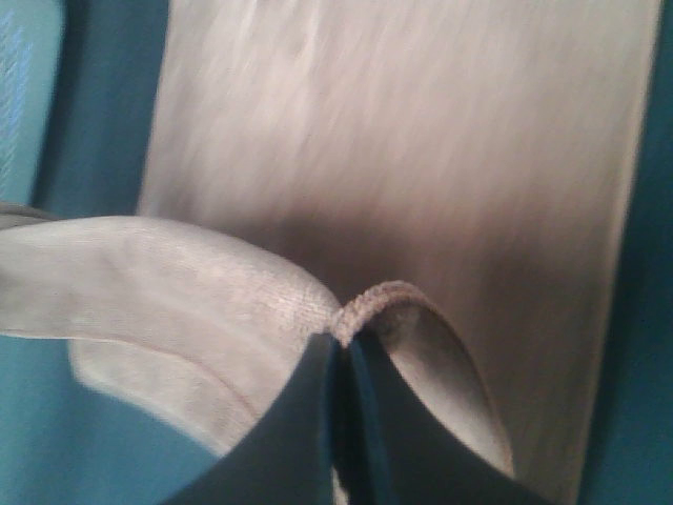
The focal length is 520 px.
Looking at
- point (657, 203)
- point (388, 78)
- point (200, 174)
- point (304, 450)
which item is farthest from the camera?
point (200, 174)

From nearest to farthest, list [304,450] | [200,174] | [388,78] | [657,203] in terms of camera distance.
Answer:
1. [304,450]
2. [657,203]
3. [388,78]
4. [200,174]

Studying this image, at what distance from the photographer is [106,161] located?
0.44 m

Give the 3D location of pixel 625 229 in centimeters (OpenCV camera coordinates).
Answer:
(12.1, -0.2, 22.4)

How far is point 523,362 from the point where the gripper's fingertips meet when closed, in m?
0.15

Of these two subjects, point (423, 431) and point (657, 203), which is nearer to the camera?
point (423, 431)

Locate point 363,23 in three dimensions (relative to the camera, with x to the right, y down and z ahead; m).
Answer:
(0.015, -0.122, 0.307)

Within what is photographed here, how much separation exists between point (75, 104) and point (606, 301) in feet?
1.46

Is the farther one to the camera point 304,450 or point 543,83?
point 543,83

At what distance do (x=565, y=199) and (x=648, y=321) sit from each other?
0.199 ft

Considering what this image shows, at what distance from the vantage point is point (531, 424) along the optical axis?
0.782 ft

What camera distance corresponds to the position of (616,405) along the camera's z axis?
0.22 m

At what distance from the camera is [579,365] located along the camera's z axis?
23.0 cm

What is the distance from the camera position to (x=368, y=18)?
305 mm

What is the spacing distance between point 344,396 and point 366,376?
1.5 cm

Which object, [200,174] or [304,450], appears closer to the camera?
[304,450]

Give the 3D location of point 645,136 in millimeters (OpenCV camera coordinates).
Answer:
(129, -41, 222)

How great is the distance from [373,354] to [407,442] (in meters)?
0.03

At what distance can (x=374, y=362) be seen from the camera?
0.10 m

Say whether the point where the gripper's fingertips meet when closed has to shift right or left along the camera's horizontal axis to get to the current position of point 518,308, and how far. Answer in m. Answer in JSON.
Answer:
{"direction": "right", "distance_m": 0.084}

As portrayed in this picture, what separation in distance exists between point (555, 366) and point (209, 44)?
307mm

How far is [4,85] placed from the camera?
1.417 ft

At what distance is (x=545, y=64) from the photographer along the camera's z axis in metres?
0.25

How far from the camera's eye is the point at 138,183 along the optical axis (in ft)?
1.37

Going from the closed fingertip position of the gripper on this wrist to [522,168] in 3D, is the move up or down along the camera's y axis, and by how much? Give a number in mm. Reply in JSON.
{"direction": "up", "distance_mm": 62}

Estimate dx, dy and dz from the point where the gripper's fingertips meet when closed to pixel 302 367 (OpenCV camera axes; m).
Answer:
(-0.007, -0.007, -0.023)

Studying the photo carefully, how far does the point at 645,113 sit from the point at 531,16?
7.0 cm
